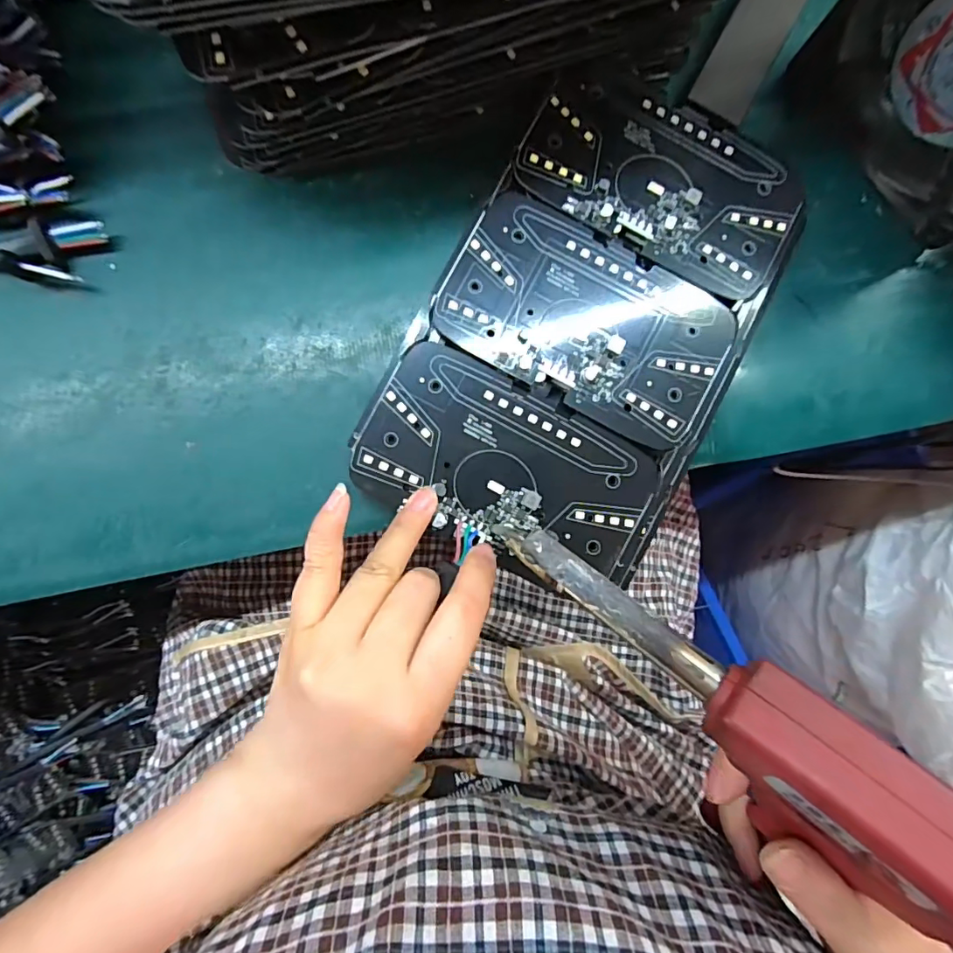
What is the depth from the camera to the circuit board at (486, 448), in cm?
23.3
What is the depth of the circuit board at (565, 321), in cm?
23.4
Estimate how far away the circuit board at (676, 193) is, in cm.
24.1
